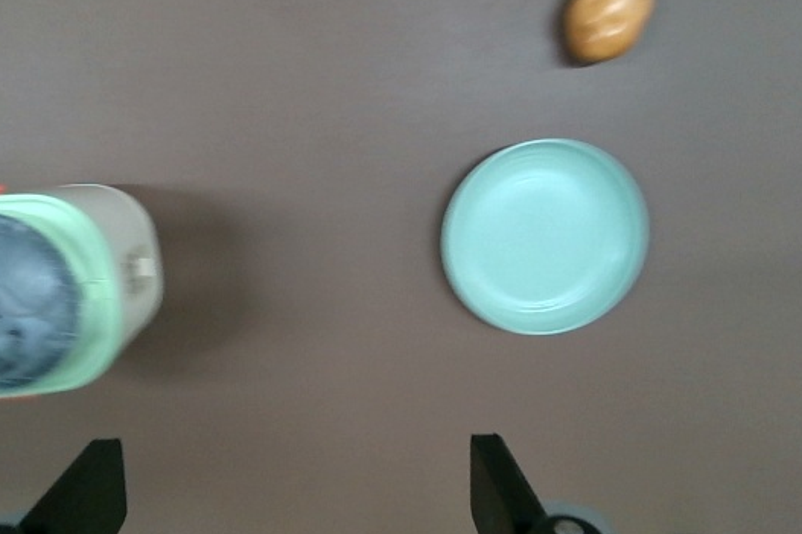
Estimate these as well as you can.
Operator: Can you estimate how wide the pale green plate actually is? A rough figure will do.
Robot: 20 centimetres
Operator: What's the depth of the pale green plate in this frame? A rough figure will do.
Robot: 60 centimetres
